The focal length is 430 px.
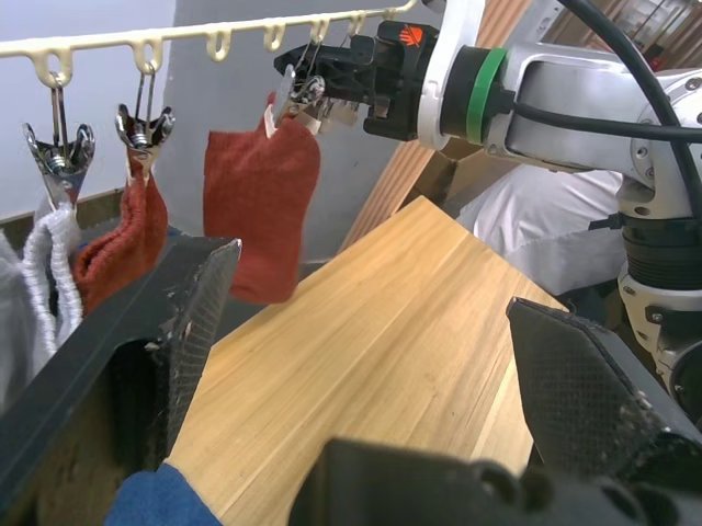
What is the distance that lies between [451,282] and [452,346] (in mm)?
98

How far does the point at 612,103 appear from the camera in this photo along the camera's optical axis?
20.3cm

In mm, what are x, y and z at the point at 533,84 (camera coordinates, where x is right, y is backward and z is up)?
(93, -220, 90)

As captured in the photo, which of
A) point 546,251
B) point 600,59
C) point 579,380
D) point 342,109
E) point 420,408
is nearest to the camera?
point 579,380

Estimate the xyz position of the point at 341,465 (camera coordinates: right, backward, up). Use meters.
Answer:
(-0.001, -0.053, -0.025)

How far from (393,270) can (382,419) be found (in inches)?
7.60

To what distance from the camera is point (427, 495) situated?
0.163ft

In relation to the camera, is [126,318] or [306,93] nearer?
[126,318]

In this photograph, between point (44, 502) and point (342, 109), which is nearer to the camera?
point (44, 502)

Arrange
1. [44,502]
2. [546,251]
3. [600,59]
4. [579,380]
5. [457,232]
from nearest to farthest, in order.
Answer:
[44,502] → [579,380] → [600,59] → [457,232] → [546,251]

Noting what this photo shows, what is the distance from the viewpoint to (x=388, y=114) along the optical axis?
25.0 cm

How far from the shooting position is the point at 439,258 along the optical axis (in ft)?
1.878

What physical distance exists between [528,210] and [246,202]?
800 millimetres

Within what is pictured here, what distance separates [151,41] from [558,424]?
0.193 meters

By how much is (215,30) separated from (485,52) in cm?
13.4

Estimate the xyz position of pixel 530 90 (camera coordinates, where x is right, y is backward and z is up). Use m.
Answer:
(0.092, -0.221, 0.088)

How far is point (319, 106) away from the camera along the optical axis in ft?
0.839

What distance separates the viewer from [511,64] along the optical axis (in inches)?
8.61

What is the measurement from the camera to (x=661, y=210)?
0.216 m

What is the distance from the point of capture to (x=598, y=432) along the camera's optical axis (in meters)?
0.072

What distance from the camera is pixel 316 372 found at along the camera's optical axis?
1.383 feet

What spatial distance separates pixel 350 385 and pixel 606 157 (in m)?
0.293

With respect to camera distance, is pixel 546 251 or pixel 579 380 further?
pixel 546 251
